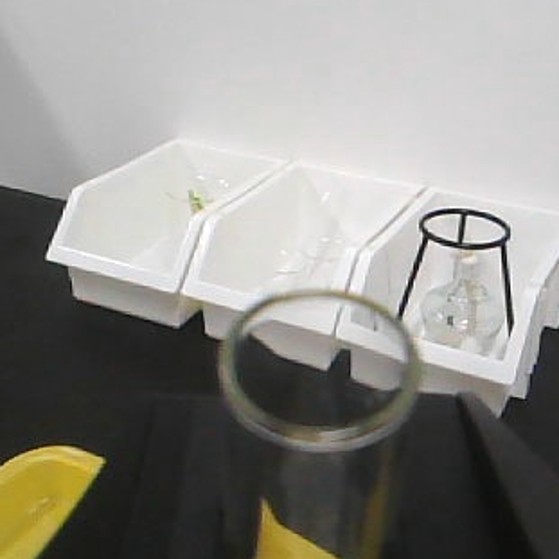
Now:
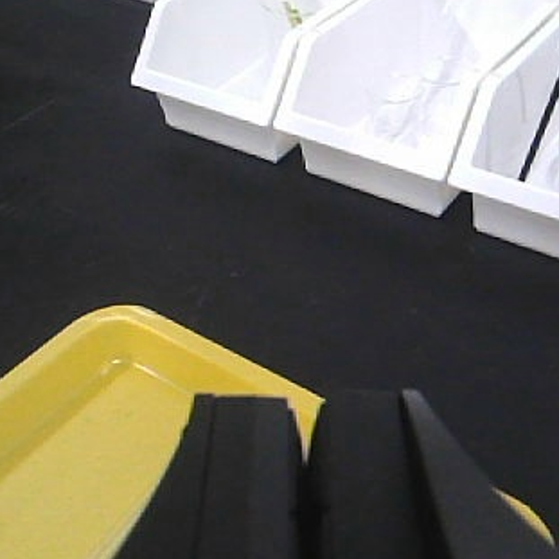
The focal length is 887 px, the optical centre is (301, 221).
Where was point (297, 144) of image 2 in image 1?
[199, 310]
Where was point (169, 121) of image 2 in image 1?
[77, 294]
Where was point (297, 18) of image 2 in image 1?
[198, 205]
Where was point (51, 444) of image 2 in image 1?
out of view
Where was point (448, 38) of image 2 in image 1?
[321, 226]
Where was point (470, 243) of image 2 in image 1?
[353, 390]
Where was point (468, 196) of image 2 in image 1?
[347, 354]
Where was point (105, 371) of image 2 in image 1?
[34, 507]
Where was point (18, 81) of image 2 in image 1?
out of view
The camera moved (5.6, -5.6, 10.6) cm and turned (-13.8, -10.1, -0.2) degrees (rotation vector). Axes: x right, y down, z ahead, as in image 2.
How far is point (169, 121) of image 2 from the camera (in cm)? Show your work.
Match in image 1: (77, 294)
Lens distortion: small
Without the rotation = (77, 294) rotated by (13.8, 10.1, 0.2) degrees = (237, 79)
Parallax in x = 237 - 169 = 68 px
Pixels from centre = 237 - 301 = -64 px
Depth = (focal length * move right - pixels from centre * move ahead) / parallax = (887 * 5.6 - (-64) * 10.6) / 68 = (4967.2 - (-678.4)) / 68 = 5645.6 / 68 = 83.0 cm
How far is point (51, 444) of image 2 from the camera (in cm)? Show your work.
Match in image 1: out of view, so can't triangulate
Depth by eye ~ 54.5 cm
